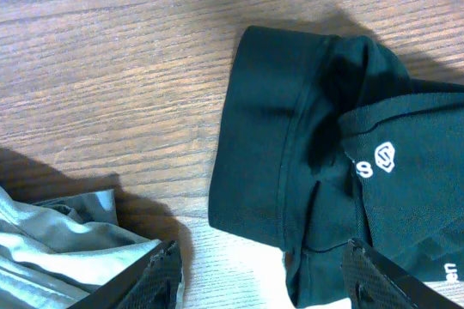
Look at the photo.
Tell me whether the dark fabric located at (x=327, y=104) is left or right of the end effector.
right
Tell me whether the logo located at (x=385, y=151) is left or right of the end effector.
right
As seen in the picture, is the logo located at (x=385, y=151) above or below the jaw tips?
above
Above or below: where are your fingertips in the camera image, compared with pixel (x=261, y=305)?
above
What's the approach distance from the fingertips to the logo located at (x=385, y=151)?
92 millimeters
